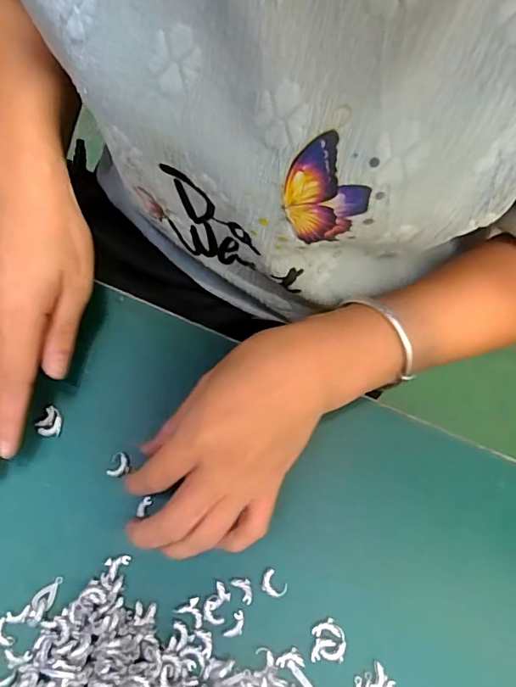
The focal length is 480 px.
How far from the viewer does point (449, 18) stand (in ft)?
0.521

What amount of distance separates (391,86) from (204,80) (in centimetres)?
7.3

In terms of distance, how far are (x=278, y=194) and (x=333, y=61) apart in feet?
0.177

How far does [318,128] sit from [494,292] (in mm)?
163

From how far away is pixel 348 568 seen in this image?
0.860 ft

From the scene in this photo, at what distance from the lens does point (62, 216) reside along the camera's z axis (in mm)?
268

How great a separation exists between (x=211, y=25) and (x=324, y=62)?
4.5 cm

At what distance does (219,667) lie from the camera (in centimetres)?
24.2

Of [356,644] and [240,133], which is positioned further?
[356,644]

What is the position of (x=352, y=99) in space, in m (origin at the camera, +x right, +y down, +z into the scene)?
(0.035, -0.091, 0.180)

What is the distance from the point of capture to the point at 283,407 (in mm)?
236

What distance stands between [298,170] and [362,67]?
0.142 feet

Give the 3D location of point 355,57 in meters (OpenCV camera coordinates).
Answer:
(0.035, -0.104, 0.174)

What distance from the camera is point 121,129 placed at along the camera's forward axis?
8.73 inches

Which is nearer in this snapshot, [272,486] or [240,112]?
[240,112]

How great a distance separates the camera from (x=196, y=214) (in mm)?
263

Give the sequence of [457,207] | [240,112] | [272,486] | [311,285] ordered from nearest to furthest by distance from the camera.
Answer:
[240,112]
[457,207]
[272,486]
[311,285]

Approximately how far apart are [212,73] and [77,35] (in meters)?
0.062

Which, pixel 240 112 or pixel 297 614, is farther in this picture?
pixel 297 614

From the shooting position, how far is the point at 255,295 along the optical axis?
1.093ft

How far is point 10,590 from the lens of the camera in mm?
257

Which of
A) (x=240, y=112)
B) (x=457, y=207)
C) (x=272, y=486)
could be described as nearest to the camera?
(x=240, y=112)

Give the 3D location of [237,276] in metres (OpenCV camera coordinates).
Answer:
(-0.014, -0.044, 0.314)
